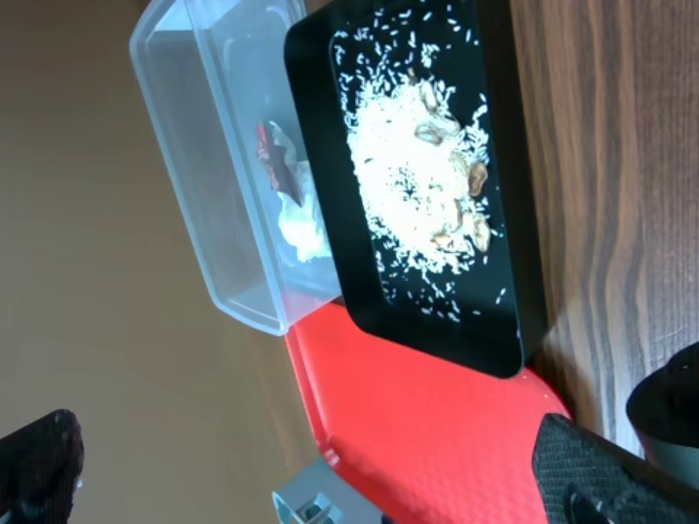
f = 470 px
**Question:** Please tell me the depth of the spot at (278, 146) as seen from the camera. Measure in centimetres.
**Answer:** Roughly 44.8 cm from the viewpoint.

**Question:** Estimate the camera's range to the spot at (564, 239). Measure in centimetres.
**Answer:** It's about 30.3 cm away.

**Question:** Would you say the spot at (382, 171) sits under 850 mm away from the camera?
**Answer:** Yes.

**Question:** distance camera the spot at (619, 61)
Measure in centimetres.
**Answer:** 24.5 cm.

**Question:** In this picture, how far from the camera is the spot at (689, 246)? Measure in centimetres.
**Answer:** Looks like 25.3 cm.

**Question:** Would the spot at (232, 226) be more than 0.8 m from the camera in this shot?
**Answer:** No.

